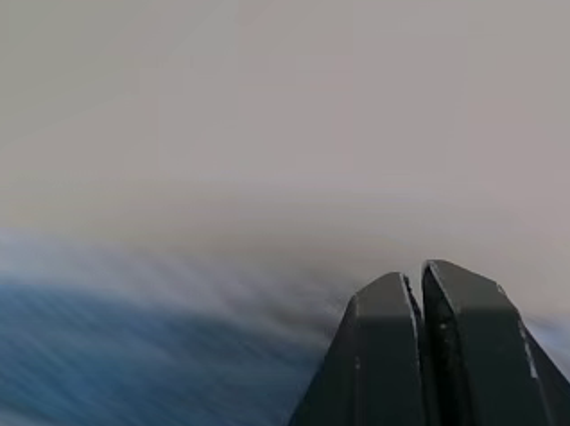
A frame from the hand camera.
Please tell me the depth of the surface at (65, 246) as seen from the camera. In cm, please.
10.7cm
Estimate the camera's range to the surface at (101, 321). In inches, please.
4.0in
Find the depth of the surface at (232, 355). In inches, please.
3.9in
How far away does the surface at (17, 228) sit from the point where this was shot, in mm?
107mm
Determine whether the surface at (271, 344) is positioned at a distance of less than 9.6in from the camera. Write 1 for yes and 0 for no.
1
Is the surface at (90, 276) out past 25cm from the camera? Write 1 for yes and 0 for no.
0
